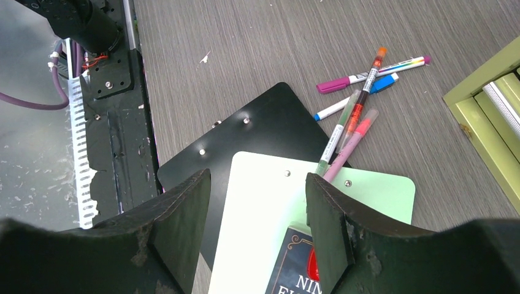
- From the camera's view, to sweep the pink marker @ (x=362, y=128) away from the gripper, do you sweep to the right?
- Yes
- Was the camera aimed too far right to have the pink marker @ (x=362, y=128) centred?
- No
